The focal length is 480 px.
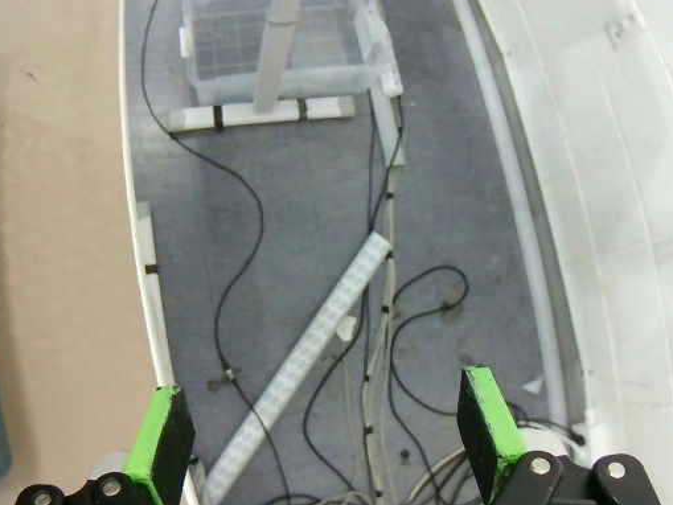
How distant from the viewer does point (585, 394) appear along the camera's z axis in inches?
48.19

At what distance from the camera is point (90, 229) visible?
28.7cm

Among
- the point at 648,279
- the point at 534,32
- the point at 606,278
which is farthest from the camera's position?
the point at 534,32

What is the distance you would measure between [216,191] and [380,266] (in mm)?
469

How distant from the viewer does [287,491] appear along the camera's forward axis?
3.613 ft

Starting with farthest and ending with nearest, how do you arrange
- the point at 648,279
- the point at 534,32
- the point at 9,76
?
the point at 534,32 > the point at 648,279 > the point at 9,76

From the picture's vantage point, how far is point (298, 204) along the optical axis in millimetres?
1248

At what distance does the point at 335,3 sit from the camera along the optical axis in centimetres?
136.4

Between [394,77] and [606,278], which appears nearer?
[606,278]

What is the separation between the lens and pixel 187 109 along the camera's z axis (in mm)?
1205

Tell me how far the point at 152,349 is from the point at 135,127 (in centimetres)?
108.4

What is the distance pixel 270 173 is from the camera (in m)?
1.247

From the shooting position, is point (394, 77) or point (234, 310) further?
point (394, 77)

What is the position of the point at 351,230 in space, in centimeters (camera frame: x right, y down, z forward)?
(3.8, -5.7, 126.5)

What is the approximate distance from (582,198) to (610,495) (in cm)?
126.7

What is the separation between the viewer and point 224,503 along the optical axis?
106.6 centimetres

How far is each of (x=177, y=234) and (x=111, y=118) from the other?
2.968 ft

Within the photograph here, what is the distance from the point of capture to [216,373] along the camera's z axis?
1.134m

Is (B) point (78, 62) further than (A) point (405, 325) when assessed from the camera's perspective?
No

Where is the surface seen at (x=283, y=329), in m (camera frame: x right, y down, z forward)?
(-0.132, 0.192, 1.186)

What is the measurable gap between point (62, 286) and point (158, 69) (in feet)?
3.766

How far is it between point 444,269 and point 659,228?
58.3cm

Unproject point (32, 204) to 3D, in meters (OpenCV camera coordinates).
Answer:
(-0.206, -0.034, 0.281)
